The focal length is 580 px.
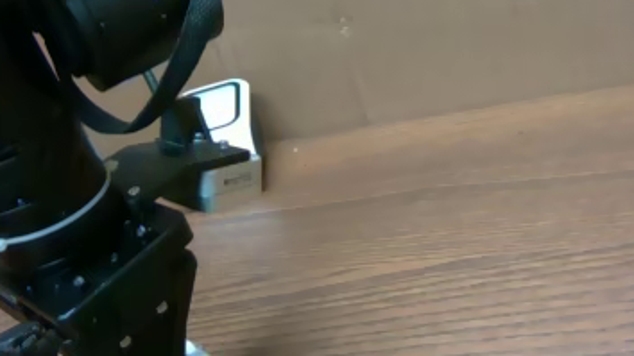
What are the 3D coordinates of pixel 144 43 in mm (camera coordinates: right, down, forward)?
(-67, -53, 231)

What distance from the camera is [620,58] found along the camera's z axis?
0.547 metres

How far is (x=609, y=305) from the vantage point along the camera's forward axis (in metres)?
0.325

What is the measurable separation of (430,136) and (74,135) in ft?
1.326

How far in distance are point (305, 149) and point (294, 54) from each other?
0.105 metres

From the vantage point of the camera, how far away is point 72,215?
24.3 centimetres

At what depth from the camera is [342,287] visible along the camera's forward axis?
16.38 inches

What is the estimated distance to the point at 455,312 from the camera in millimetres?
360

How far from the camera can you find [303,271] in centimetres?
44.8

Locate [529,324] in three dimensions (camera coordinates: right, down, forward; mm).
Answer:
(123, 85, 333)

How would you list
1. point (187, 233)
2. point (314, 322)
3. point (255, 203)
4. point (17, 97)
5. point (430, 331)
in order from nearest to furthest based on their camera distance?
point (17, 97)
point (187, 233)
point (430, 331)
point (314, 322)
point (255, 203)

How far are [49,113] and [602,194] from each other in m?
0.367

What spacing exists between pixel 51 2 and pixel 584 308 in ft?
1.015

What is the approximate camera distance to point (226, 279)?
1.535ft

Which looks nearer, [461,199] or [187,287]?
[187,287]

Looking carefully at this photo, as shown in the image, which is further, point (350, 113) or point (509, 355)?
point (350, 113)

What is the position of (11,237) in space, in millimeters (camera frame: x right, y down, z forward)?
(-117, 22, 234)

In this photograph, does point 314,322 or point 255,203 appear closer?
point 314,322

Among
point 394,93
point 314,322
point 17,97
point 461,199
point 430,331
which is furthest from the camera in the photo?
point 394,93

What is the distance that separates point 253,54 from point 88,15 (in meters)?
0.440

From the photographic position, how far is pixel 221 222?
0.554m

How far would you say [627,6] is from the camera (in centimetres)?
52.0

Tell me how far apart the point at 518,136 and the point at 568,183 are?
97 mm
